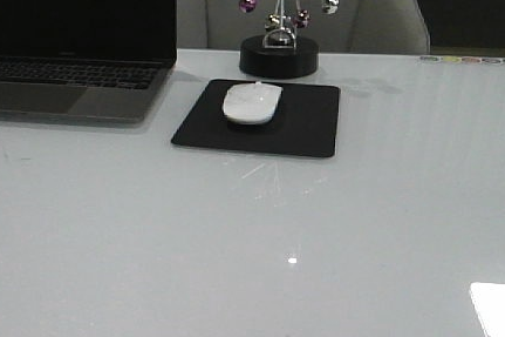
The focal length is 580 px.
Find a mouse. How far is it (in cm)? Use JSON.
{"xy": [251, 102], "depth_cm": 61.8}
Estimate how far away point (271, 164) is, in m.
0.543
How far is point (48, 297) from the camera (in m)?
0.381
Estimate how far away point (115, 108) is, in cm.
63.8
